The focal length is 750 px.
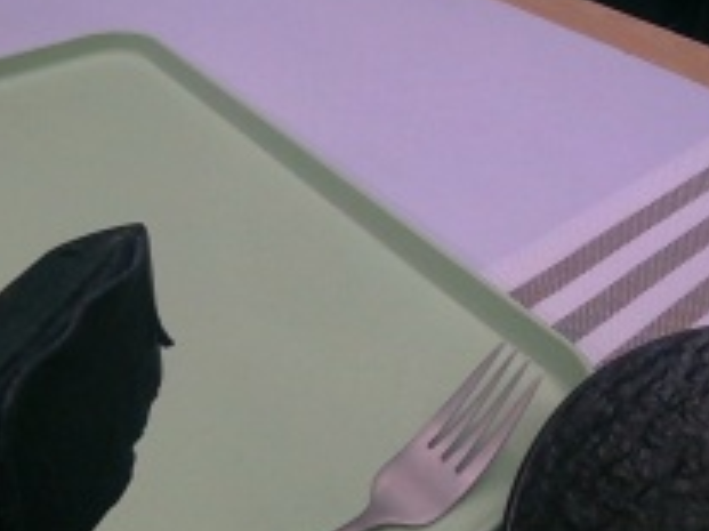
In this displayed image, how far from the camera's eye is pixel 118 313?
0.08 meters

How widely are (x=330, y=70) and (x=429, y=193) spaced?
0.14m

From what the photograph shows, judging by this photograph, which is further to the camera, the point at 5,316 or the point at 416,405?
the point at 416,405

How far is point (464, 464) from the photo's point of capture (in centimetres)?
22.9

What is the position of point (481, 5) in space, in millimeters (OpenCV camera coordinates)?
(92, -188, 523)

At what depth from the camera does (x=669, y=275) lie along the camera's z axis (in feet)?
0.97

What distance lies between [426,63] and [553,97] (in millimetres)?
83

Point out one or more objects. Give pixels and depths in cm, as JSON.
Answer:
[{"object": "fork", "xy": [423, 464], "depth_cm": 22.9}, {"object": "plate", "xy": [679, 488], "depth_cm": 21.0}]

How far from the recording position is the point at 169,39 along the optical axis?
48.1 centimetres

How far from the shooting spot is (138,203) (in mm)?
336

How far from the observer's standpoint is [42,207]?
0.34 metres

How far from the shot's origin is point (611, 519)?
20.0 centimetres

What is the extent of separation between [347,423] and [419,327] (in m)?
0.05

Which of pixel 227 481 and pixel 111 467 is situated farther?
pixel 227 481

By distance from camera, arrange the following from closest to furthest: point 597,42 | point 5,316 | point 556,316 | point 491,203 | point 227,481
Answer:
point 5,316, point 227,481, point 556,316, point 491,203, point 597,42

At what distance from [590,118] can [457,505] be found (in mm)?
252

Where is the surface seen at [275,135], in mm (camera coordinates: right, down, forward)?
(-38, -63, 360)

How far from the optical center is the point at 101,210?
332 mm
